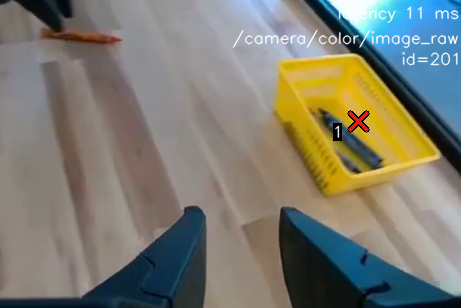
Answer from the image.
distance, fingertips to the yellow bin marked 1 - 35.6 cm.
